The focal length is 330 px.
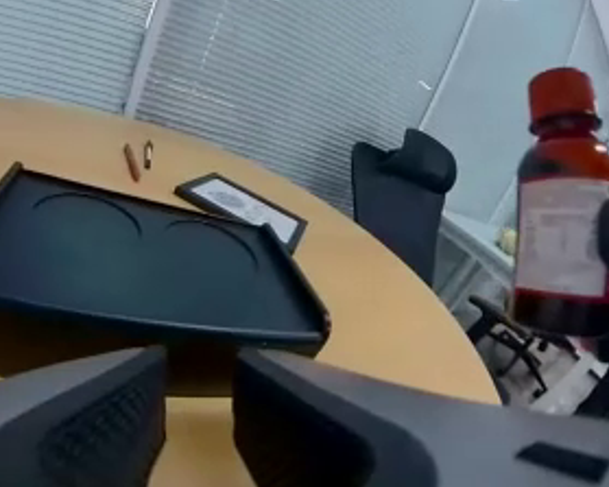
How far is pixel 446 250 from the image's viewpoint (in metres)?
2.08

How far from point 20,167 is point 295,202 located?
1.884 ft

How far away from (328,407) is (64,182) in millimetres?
258

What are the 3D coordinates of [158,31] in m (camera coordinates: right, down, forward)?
(-0.351, -0.551, 0.681)

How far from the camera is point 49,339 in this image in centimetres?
13.5

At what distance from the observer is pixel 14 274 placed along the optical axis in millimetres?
130

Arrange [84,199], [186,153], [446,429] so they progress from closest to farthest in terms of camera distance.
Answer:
[446,429]
[84,199]
[186,153]

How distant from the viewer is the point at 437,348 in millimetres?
471

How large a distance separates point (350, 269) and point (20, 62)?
35.59 inches

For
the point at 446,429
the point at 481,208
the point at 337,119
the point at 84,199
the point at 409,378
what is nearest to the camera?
the point at 446,429

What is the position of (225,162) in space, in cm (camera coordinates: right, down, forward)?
(-18.0, -19.1, 74.7)

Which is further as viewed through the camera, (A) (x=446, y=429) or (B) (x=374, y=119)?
(B) (x=374, y=119)

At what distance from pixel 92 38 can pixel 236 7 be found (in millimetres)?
407

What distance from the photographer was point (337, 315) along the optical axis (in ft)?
1.34

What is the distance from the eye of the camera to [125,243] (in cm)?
20.6

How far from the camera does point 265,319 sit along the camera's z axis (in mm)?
219

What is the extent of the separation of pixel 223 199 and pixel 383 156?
78.7 cm

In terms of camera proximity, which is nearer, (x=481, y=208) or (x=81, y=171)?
(x=81, y=171)

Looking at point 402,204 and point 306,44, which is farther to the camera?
point 402,204

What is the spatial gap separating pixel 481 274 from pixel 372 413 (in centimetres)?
264.6

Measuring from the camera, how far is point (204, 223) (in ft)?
0.94

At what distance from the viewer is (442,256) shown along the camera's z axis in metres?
2.11

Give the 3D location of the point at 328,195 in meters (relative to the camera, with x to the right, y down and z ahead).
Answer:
(0.098, -0.187, 1.322)
